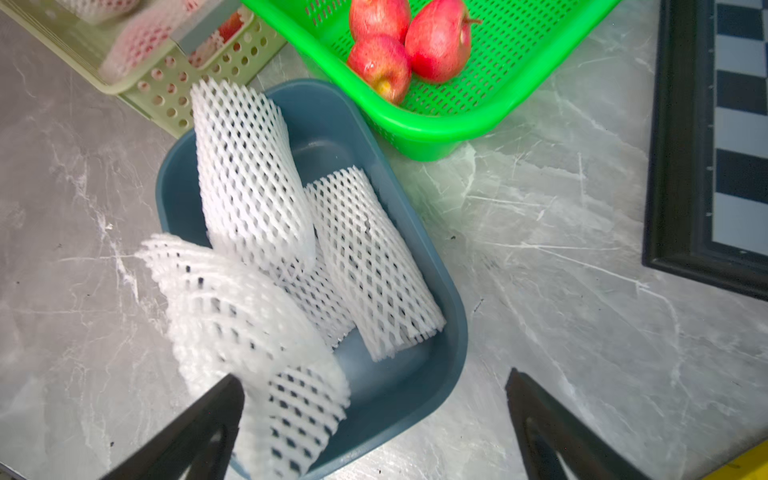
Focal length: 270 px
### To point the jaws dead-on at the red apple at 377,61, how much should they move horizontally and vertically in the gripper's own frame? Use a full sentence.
In the tool frame, pointing the fingers straight at the red apple at 377,61 calls for a shift of 0.1 cm left and 10.8 cm up.

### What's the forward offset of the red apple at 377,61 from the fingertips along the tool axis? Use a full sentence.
Moving straight along its axis, the tool tip reaches the level of the red apple at 377,61 after 20.3 cm.

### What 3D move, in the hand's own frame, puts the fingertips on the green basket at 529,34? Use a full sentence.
The fingertips will meet the green basket at 529,34 after a gripper-frame move of 16.2 cm right, 13.8 cm up and 28.5 cm forward.

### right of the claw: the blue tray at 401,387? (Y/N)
Y

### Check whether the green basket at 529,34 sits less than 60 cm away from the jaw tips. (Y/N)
Y

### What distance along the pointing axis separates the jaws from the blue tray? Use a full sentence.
The approach-axis offset between the TCP and the blue tray is 6.9 cm.

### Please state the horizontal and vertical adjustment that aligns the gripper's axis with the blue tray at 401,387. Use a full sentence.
The sideways and vertical offset from the gripper's axis to the blue tray at 401,387 is 1.8 cm right and 9.6 cm down.

